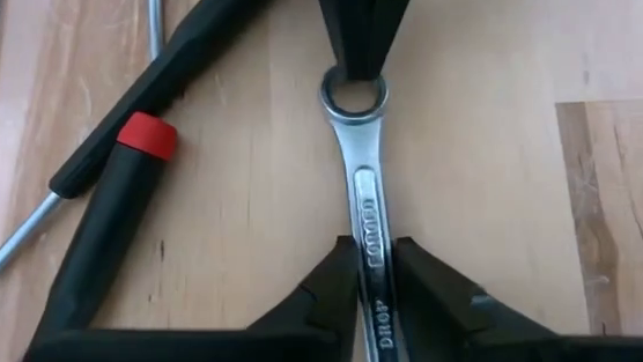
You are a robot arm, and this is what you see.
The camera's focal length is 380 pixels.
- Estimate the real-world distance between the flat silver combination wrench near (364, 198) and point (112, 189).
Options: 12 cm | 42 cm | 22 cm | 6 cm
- 6 cm
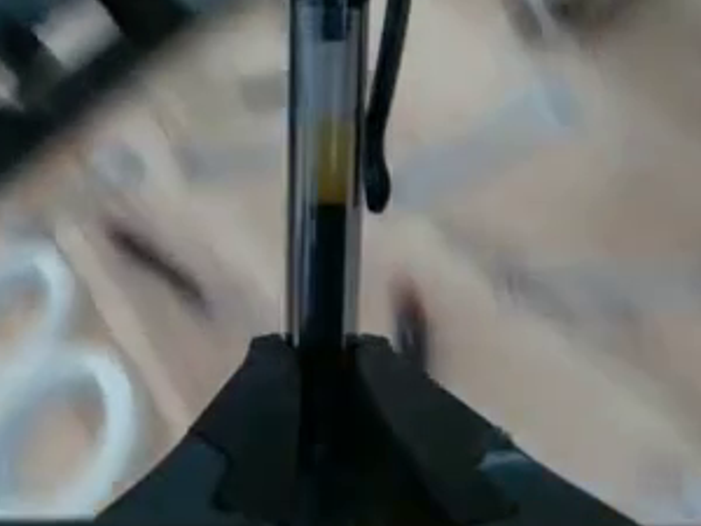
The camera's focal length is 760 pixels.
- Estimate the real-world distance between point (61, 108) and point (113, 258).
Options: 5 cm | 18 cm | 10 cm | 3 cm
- 18 cm
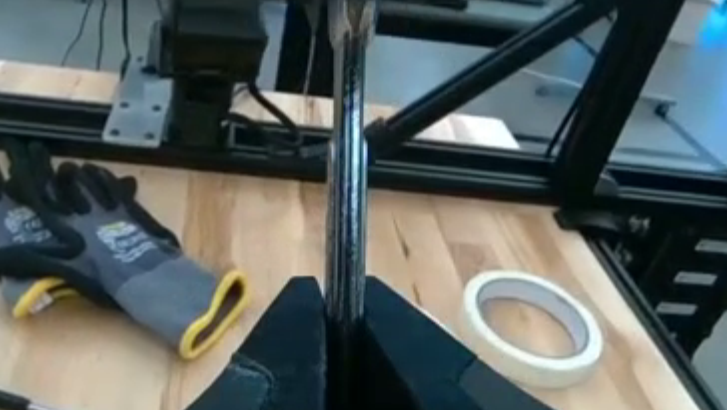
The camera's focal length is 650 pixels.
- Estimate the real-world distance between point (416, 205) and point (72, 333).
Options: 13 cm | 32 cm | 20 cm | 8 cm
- 32 cm
